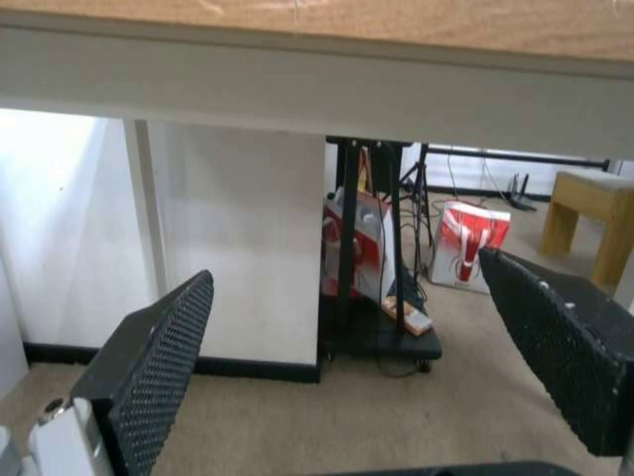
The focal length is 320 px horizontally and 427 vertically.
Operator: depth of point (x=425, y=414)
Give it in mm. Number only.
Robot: 952
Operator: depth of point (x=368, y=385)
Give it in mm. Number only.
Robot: 1025
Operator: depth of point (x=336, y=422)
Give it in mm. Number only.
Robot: 904
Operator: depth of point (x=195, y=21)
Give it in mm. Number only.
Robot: 152
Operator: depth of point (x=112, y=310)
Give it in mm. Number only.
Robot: 963
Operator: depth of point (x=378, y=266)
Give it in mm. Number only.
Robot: 1095
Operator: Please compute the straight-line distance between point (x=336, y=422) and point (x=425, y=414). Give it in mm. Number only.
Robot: 271
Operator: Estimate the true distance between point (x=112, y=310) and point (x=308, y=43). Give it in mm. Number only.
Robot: 1040
